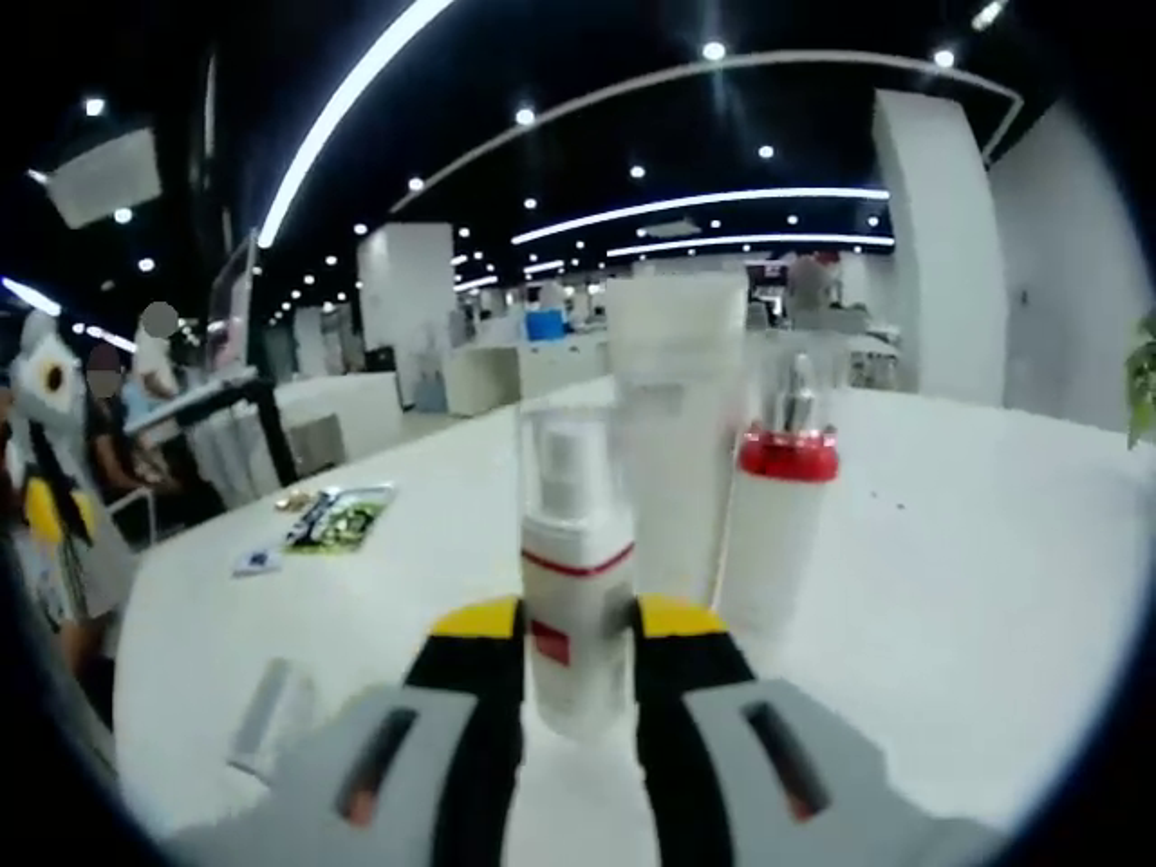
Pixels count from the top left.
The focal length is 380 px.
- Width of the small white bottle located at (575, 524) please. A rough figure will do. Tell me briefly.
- Approximately 3 centimetres.
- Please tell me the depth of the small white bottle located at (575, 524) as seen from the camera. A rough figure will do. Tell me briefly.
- I'd estimate 9 centimetres.
